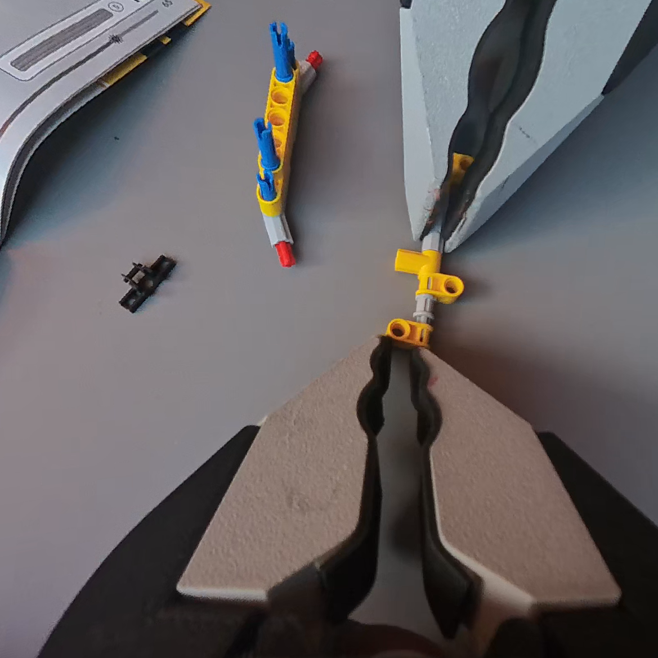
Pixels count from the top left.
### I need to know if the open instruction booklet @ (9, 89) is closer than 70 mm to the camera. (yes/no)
no

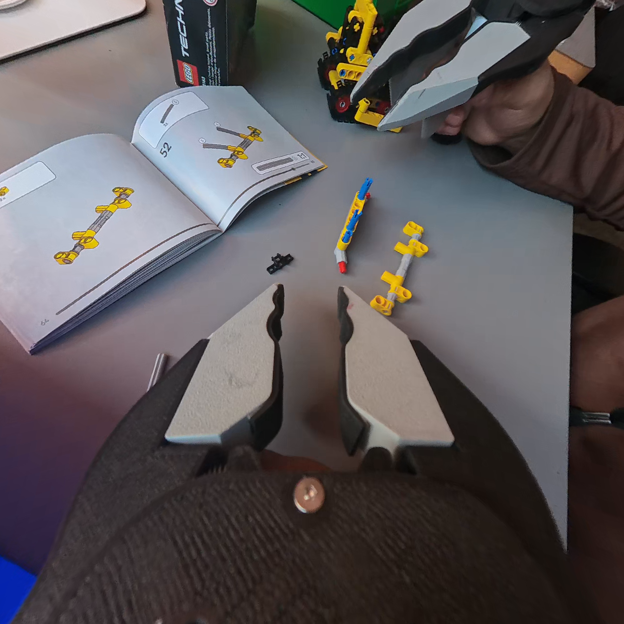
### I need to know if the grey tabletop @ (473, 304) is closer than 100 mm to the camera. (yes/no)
no

